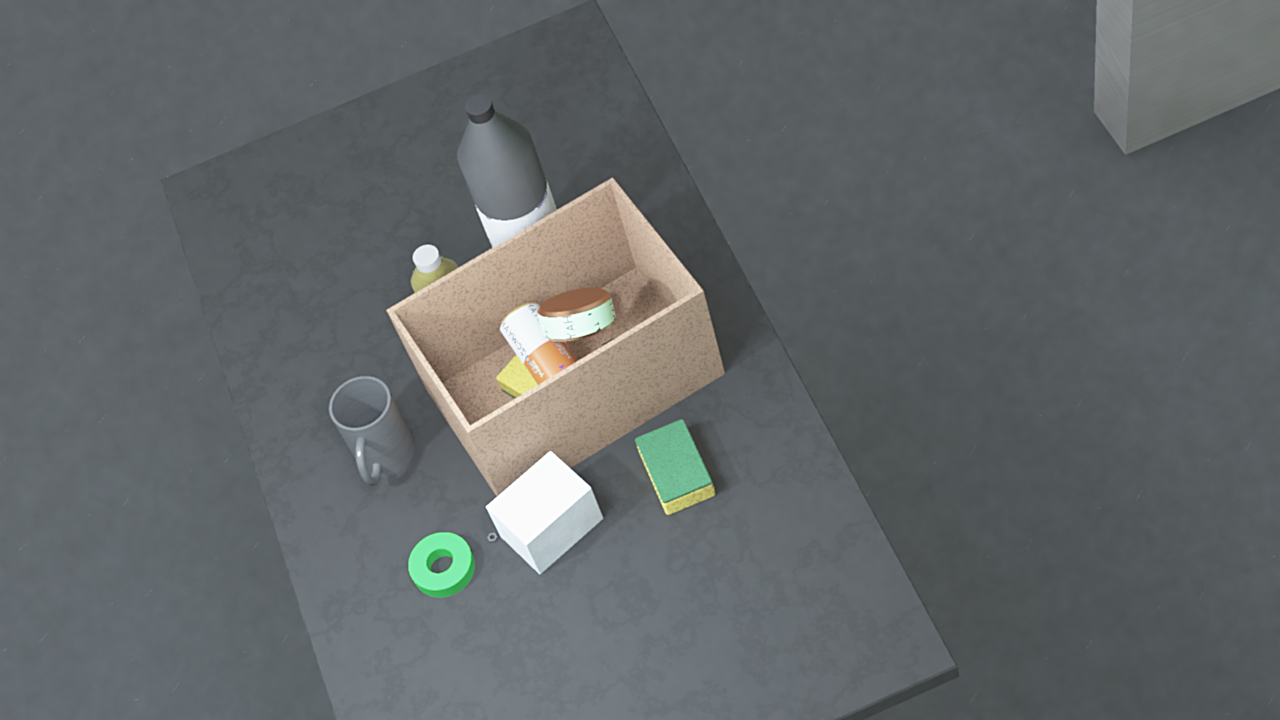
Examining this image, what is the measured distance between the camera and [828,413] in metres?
3.024

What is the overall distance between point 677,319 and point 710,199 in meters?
1.154

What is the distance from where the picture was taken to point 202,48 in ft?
12.126

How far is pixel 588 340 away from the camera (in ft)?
7.691

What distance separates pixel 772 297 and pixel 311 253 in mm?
916

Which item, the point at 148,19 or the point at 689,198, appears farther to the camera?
the point at 148,19

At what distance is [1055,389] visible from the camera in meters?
2.977

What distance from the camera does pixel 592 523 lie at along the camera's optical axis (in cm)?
220.1

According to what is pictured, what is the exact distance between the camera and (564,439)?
2208 mm

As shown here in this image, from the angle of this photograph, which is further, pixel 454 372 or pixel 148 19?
pixel 148 19

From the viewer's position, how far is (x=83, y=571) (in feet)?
10.191

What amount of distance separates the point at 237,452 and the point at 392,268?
83.8cm

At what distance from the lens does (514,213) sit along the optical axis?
2.259 metres

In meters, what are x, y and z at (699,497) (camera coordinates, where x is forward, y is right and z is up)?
(2.192, 0.066, -0.154)

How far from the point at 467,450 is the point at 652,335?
279 millimetres

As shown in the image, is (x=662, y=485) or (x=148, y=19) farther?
(x=148, y=19)

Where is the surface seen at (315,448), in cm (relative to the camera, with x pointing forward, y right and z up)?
(233.2, -38.6, -10.5)
